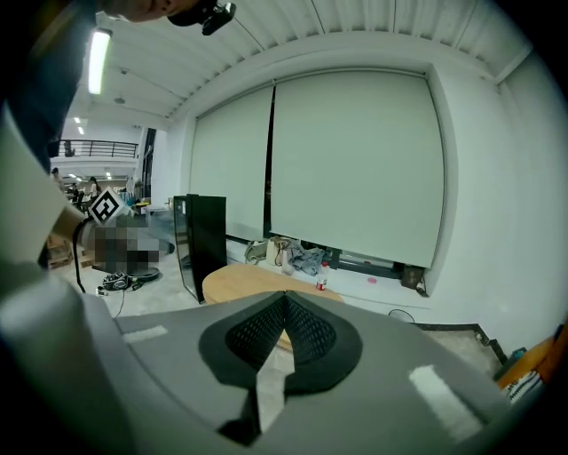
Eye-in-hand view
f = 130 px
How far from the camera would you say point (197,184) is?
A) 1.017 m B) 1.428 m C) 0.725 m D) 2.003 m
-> D) 2.003 m
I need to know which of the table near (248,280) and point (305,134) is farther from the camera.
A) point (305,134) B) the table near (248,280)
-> A) point (305,134)
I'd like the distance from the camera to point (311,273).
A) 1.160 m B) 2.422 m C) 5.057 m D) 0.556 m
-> A) 1.160 m
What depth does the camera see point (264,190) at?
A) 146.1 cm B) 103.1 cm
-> A) 146.1 cm
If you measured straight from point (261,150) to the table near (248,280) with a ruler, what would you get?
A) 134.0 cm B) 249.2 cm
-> A) 134.0 cm
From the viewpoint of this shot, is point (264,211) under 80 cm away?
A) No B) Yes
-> A) No
